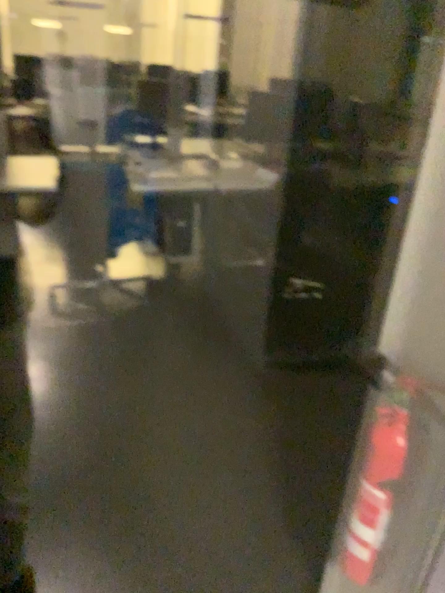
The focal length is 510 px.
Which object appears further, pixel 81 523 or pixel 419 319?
pixel 81 523

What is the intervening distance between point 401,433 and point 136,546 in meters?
1.07

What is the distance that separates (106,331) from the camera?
2.87 metres

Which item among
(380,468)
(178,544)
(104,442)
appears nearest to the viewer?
(380,468)

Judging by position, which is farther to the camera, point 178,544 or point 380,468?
point 178,544

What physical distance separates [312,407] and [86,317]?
143 cm

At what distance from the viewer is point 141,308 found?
125 inches

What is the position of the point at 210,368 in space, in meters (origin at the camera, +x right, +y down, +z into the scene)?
(-0.06, 0.41, 2.64)

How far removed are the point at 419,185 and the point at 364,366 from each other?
5.25 ft

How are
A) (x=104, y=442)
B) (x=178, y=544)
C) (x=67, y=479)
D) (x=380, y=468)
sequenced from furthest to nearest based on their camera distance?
1. (x=104, y=442)
2. (x=67, y=479)
3. (x=178, y=544)
4. (x=380, y=468)

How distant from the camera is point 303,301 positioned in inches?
138

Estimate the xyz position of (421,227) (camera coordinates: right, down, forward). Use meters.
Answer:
(0.36, -0.11, 0.92)

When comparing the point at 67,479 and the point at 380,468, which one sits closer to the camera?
the point at 380,468

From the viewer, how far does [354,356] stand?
2.81 m

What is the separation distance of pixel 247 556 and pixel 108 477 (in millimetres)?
584

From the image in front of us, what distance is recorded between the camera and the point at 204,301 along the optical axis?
3385 millimetres

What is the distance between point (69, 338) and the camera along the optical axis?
2777 millimetres

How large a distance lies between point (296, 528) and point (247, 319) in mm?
1584

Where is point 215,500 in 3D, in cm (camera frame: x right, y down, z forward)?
(-2, 76, 182)

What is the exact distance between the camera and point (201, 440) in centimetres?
212

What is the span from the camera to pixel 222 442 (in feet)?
6.94

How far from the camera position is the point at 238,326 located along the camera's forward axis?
3.10m

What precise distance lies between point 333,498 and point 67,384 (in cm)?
131
